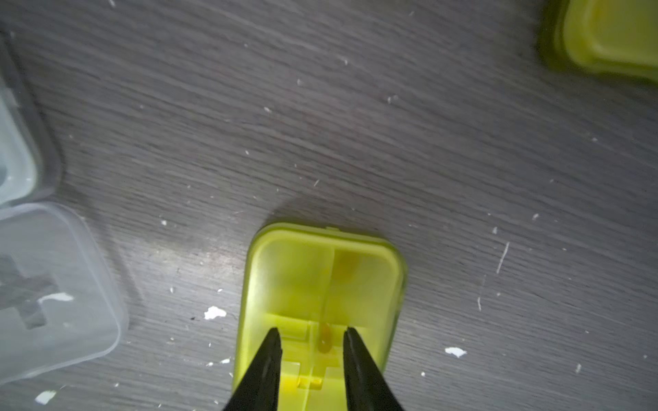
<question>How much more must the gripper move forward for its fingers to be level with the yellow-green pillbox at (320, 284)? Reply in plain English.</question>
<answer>The approach depth from the fingertips to the yellow-green pillbox at (320, 284) is about 1.5 cm.</answer>
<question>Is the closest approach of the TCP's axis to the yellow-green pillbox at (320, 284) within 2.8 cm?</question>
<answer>Yes.</answer>
